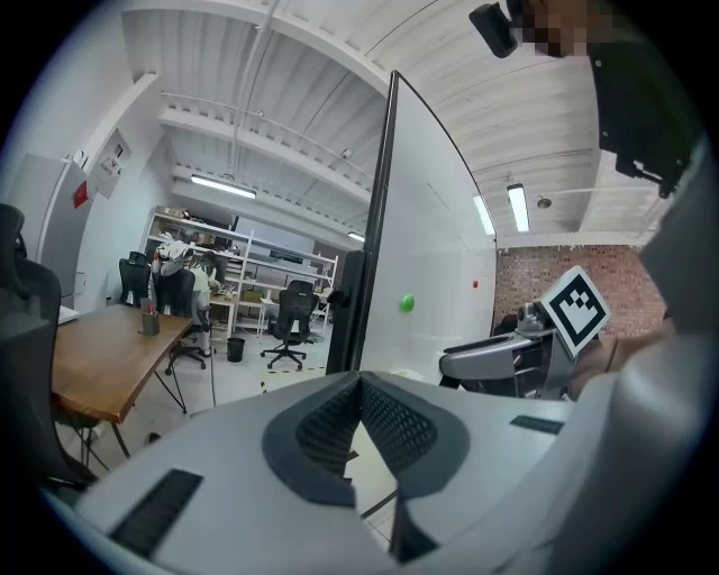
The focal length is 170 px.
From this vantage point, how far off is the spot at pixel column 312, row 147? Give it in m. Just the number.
2.11
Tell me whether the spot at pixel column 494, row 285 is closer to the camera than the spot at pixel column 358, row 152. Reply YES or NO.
YES
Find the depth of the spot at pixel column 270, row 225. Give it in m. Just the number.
4.27
